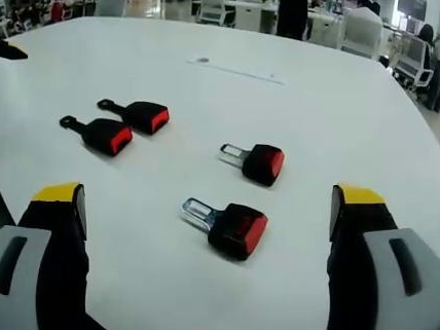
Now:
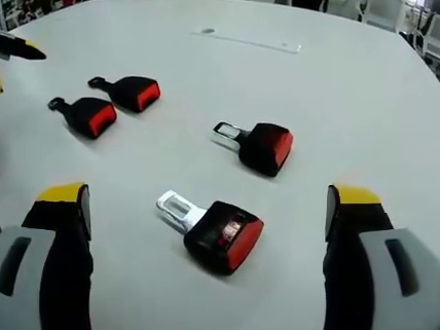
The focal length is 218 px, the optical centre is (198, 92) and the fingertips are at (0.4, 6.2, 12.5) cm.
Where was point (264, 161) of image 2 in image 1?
[263, 174]
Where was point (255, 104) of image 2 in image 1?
[251, 128]
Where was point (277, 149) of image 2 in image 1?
[273, 164]
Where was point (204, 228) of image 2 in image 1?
[223, 225]
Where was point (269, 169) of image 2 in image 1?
[267, 180]
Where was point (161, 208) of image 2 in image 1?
[185, 212]
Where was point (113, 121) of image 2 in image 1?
[129, 141]
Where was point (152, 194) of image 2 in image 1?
[175, 202]
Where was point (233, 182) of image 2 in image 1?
[239, 191]
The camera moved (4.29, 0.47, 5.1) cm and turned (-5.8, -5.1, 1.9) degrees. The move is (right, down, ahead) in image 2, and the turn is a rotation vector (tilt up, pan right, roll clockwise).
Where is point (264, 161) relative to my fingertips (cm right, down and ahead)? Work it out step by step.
Same point in image 1: (263, 174)
Lens distortion: too large to triangulate
Depth by eye ≈ 20.4 cm
Right of the camera ≈ 6.6 cm
Down from the camera ≈ 6.9 cm
Offset = (right, down, depth) − fingertips = (6.6, 6.9, 20.4) − (0.4, 6.2, 12.5) = (6.2, 0.7, 7.9) cm
Is that point where the fingertips would close? no
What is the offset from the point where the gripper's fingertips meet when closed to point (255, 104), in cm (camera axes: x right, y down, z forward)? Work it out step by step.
Same point in image 1: (251, 128)
Lens distortion: small
Corrected for the turn = (251, 128) rotated by (5.8, 5.1, -1.9) degrees = (272, 104)
Parallax in x = 272 − 255 = 17 px
Pixels from centre = 272 − 198 = 74 px
Depth = (focal length × move right − pixels from centre × move ahead) ÷ parallax = (218 × 4.29 − 74 × 5.1) ÷ 17 = (935.22 − 377.4) ÷ 17 = 557.82 ÷ 17 = 32.8 cm
Right of the camera = (x − centre x) × depth ÷ focal length = (255 − 198) × 32.8 ÷ 218 = 8.6 cm
Down from the camera = (y − centre y) × depth ÷ focal length = (104 − 92) × 32.8 ÷ 218 = 1.8 cm
Offset = (right, down, depth) − fingertips = (8.6, 1.8, 32.8) − (0.4, 6.2, 12.5) = (8.2, -4.4, 20.3) cm
Is that point where the fingertips would close? no
